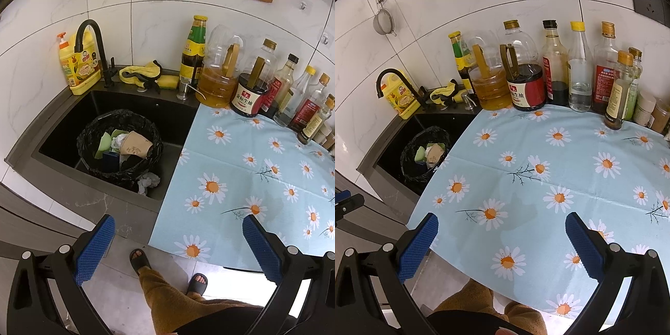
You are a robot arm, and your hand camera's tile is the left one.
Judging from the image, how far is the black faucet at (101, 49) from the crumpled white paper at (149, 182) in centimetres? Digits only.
46.2
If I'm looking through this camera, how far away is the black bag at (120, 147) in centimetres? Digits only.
46.1
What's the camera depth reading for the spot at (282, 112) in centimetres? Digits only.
40.3
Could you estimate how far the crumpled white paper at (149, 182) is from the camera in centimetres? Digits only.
47.2
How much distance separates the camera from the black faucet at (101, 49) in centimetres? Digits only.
37.4
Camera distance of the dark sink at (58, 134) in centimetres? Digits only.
42.3
